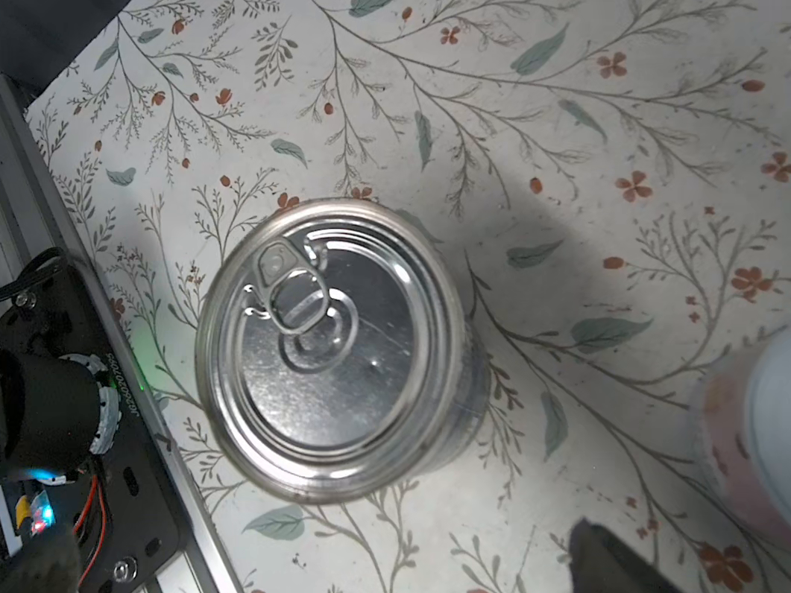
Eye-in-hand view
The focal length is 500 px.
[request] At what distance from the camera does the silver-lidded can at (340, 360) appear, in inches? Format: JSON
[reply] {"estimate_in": 5.8}
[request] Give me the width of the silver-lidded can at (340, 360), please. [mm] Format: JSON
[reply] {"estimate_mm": 84}
